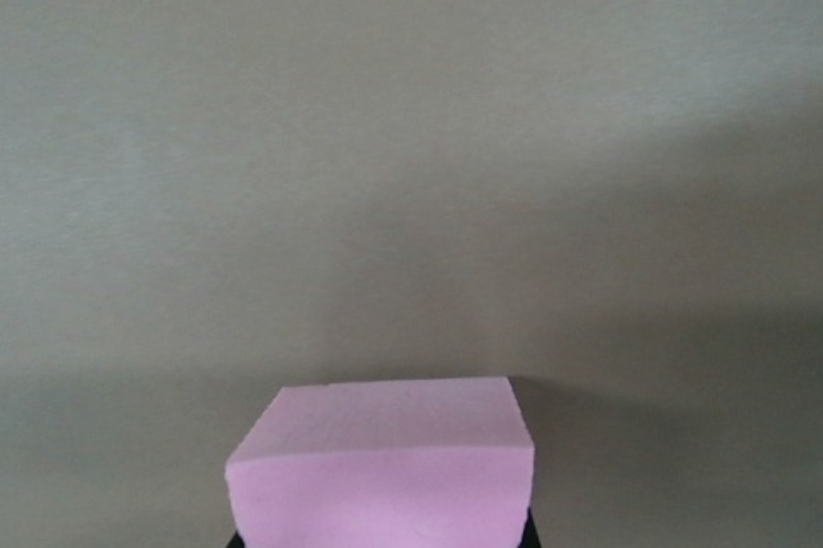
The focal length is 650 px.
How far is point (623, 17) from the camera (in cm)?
17.3
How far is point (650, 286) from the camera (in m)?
0.18
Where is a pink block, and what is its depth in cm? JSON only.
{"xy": [382, 491], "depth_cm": 13.3}
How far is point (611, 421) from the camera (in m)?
0.19
